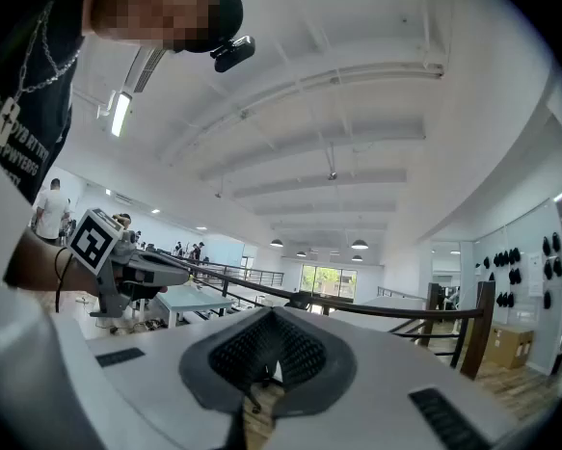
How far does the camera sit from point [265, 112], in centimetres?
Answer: The camera is 176.4 cm from point [265, 112].
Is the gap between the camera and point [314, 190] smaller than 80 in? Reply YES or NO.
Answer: NO
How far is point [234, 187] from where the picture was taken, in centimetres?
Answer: Around 397.2 cm.
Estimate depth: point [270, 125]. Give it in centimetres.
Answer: Roughly 198.6 cm.
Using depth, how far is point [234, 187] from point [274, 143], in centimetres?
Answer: Straight line: 206.9 cm.
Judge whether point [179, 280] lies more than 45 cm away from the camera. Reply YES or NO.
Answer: NO
